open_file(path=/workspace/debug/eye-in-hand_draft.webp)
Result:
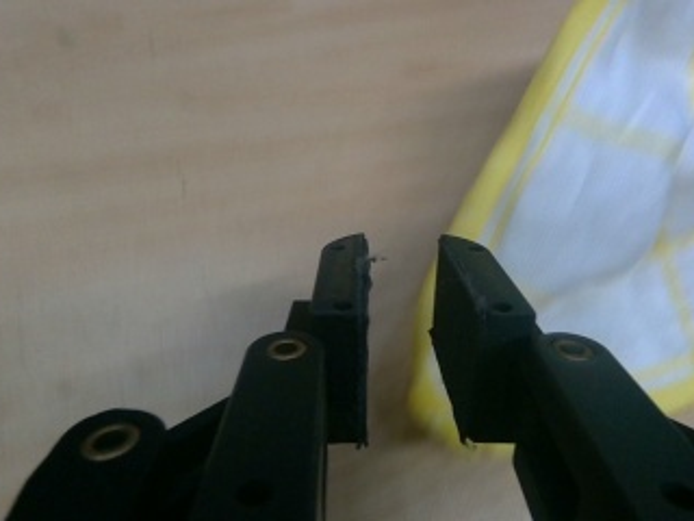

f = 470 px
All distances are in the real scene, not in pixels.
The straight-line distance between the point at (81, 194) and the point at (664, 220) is 197 millimeters.
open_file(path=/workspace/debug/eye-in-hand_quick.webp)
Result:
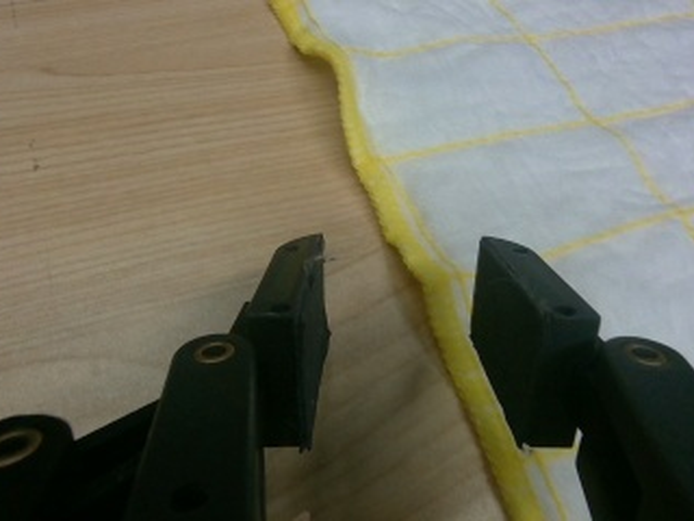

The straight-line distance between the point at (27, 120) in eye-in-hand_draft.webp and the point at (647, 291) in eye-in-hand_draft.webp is 215 millimeters.
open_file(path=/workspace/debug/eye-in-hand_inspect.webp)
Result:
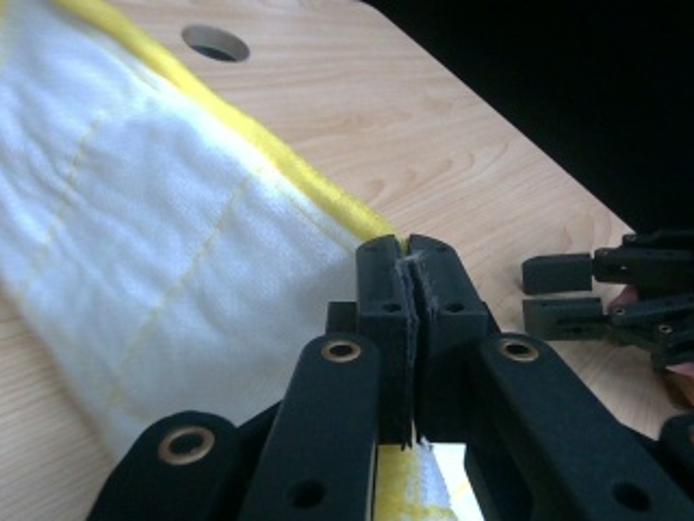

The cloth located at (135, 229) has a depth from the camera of 131 millimeters.
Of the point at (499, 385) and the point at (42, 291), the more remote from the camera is the point at (42, 291).
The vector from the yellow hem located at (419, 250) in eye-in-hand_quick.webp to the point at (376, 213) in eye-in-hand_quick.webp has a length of 17 millimeters.
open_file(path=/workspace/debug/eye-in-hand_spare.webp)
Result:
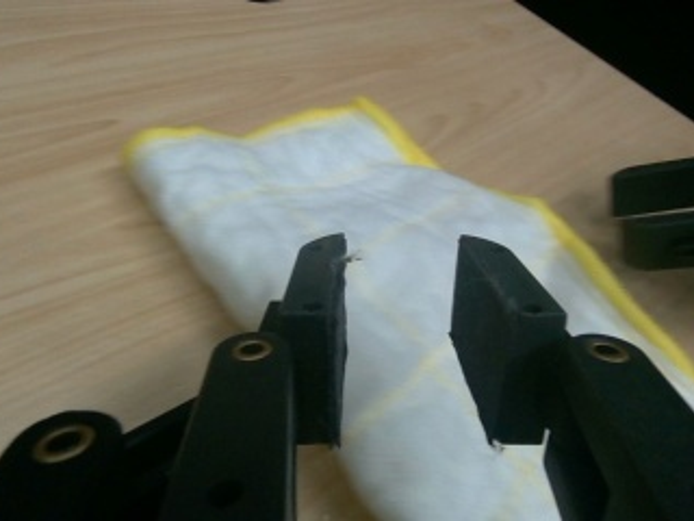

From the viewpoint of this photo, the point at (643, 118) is 351 millimeters away.
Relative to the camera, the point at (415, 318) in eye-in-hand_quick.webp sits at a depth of 122 millimeters.
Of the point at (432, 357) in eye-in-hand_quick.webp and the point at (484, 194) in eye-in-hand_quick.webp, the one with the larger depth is the point at (484, 194) in eye-in-hand_quick.webp.
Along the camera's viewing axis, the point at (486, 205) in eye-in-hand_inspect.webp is 351 millimeters out.
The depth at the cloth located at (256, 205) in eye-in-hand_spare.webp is 171 millimeters.
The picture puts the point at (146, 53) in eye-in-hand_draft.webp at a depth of 181 millimeters.
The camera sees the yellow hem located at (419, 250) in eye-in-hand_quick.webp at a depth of 132 millimeters.
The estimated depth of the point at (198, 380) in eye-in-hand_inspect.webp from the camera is 126 millimeters.
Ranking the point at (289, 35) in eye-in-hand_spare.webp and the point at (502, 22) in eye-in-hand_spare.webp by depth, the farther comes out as the point at (502, 22) in eye-in-hand_spare.webp.
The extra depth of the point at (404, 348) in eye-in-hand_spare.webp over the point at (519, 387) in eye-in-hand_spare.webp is 72 millimeters.
